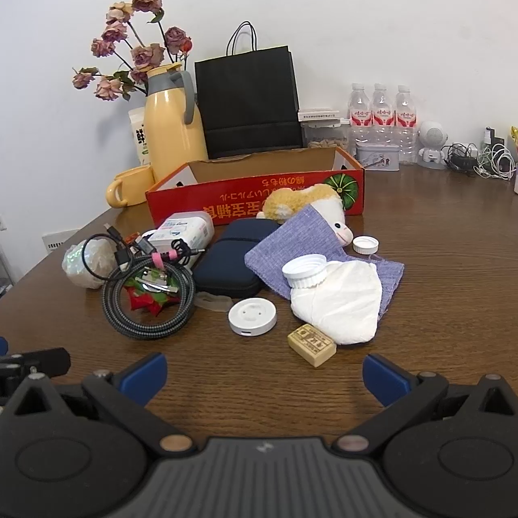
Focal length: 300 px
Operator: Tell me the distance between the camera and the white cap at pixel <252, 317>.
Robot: roughly 25.1 cm
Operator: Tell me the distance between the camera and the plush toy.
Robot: roughly 37.7 cm
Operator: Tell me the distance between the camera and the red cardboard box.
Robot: roughly 41.5 cm
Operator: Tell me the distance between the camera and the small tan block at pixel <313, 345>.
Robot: roughly 21.2 cm
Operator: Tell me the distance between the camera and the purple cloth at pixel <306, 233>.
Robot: roughly 30.5 cm
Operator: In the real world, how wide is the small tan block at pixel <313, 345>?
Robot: roughly 2.3 cm
